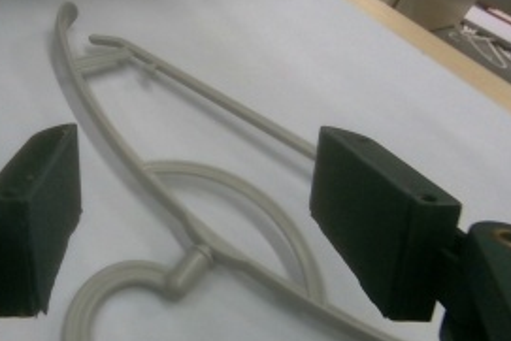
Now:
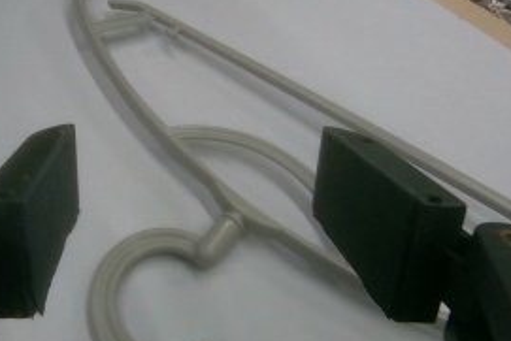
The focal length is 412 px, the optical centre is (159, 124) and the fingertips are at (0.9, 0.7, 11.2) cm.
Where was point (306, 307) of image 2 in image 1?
[270, 337]
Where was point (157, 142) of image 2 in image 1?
[132, 176]
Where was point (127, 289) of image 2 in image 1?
[100, 320]
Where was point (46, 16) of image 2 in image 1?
[28, 50]
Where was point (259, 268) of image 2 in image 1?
[227, 298]
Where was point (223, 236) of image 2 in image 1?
[193, 268]
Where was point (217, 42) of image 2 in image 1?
[193, 78]
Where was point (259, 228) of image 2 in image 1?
[227, 260]
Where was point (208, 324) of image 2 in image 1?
out of view
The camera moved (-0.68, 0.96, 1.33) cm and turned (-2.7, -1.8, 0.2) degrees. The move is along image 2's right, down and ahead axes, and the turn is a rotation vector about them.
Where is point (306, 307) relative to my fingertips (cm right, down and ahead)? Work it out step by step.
Match in image 1: (270, 337)
Lens distortion: small
Corrected for the turn = (270, 337) rotated by (2.7, 1.8, -0.2) degrees = (282, 314)
Parallax in x = 282 - 306 = -24 px
Pixels from centre = 282 - 159 = 123 px
Depth = (focal length × move right - pixels from centre × move ahead) / parallax = (412 × (-0.68) - 123 × 1.33) / (-24) = (-280.16 - 163.59) / (-24) = -443.75 / (-24) = 18.5 cm
Right of the camera = (x - centre x) × depth / focal length = (306 - 159) × 18.5 / 412 = 6.6 cm
Down from the camera = (y - centre y) × depth / focal length = (307 - 124) × 18.5 / 412 = 8.2 cm
From the fingertips = (right, down, depth) - fingertips = (6.6, 8.2, 18.5) - (0.9, 0.7, 11.2) = (5.7, 7.5, 7.3) cm
Is that point where the fingertips would close? no
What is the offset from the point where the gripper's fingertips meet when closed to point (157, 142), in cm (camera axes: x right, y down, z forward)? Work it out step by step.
Match in image 1: (132, 176)
Lens distortion: small, but the shift is too small to rely on once the turn is undone
Depth by eye ≈ 24.1 cm
Right of the camera = (x - centre x) × depth / focal length = (157 - 159) × 24.1 / 412 = -0.1 cm
Down from the camera = (y - centre y) × depth / focal length = (142 - 124) × 24.1 / 412 = 1.1 cm
From the fingertips = (right, down, depth) - fingertips = (-0.1, 1.1, 24.1) - (0.9, 0.7, 11.2) = (-1.0, 0.4, 12.9) cm
Is that point where the fingertips would close? no
